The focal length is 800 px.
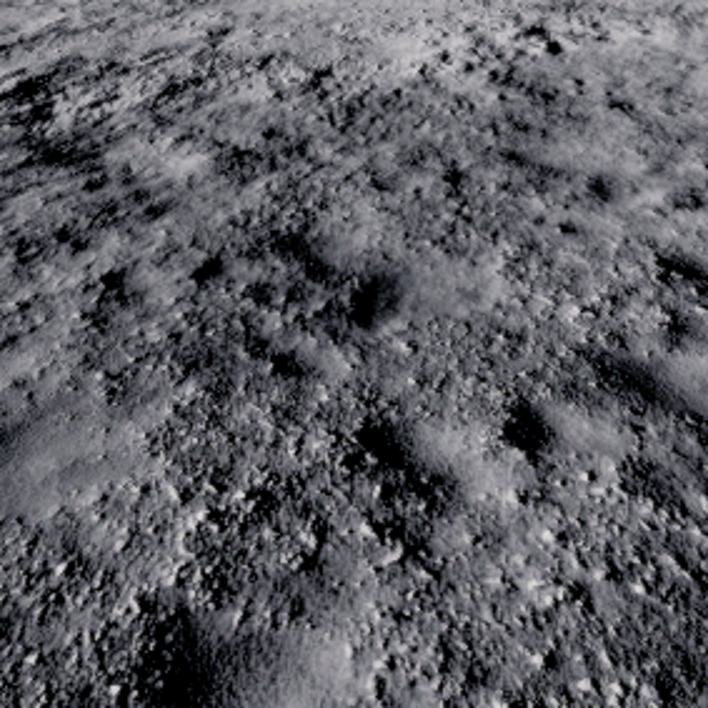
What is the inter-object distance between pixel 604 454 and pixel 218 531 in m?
2.63

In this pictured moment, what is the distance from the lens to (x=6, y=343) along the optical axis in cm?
730

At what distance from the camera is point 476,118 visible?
1340cm

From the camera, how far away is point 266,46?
21.1m

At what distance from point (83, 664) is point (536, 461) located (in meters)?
3.10

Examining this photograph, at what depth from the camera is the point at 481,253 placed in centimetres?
885

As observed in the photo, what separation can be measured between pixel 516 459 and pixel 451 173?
6.30 m

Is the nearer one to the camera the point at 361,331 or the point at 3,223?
the point at 361,331

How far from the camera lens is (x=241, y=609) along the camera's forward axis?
4.61 m

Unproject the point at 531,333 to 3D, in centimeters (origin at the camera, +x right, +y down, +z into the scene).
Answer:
(152, -23, 734)

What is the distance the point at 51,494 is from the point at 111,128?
442 inches

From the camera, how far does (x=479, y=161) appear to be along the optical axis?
11562 millimetres

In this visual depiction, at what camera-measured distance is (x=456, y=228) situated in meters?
9.49

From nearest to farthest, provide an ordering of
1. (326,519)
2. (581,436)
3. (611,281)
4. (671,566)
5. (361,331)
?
(671,566), (326,519), (581,436), (361,331), (611,281)

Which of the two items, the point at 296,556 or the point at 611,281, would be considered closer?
the point at 296,556

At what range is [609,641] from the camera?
4.46 meters

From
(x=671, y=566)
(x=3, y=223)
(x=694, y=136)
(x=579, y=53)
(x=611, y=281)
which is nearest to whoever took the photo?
(x=671, y=566)

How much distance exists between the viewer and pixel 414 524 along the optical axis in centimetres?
520

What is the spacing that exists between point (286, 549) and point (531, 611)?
4.55ft

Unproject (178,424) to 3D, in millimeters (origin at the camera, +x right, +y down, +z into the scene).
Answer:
(-1349, 501, 6142)

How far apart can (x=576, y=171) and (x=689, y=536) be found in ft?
22.5

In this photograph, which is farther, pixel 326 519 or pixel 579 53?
pixel 579 53

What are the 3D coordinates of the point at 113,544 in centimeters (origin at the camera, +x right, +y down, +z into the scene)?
(-149, 113, 503)
